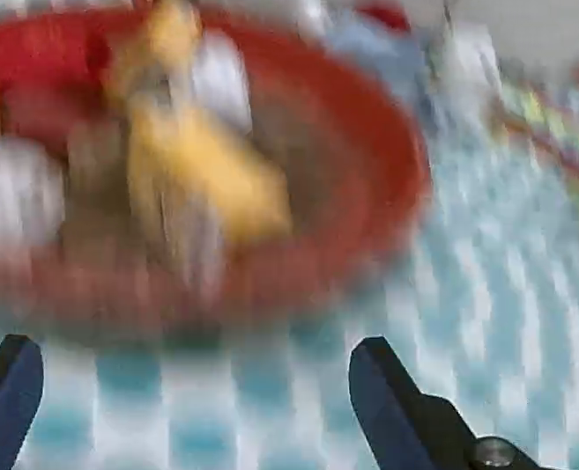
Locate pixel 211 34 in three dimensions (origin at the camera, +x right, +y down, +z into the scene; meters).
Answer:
(-0.061, -0.165, 0.423)

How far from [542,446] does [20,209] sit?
250 mm

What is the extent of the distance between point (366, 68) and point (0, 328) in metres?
0.331

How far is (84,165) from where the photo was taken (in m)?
0.261

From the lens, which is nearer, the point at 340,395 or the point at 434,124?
the point at 340,395

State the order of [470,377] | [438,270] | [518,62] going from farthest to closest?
1. [518,62]
2. [438,270]
3. [470,377]

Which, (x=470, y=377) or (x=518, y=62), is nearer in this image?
(x=470, y=377)

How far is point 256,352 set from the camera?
0.222 m

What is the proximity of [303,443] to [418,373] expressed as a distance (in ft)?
0.217

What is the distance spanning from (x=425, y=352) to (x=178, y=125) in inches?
6.14

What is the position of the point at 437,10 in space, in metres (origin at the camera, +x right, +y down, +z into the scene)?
(0.183, -0.258, 0.585)

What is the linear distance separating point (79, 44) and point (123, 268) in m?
0.168

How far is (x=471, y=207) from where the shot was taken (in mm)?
348

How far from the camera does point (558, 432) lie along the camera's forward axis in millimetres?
223

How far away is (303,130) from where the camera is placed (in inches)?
14.54

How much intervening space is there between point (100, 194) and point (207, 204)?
94 millimetres

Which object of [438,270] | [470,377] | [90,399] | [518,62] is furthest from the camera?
[518,62]

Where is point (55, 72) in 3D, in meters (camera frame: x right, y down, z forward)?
(-0.139, -0.098, 0.294)

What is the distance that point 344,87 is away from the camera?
388 millimetres

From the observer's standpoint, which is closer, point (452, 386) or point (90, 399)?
point (90, 399)

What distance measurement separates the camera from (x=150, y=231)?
26.1cm

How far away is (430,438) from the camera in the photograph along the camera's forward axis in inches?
3.30

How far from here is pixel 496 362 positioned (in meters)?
0.249
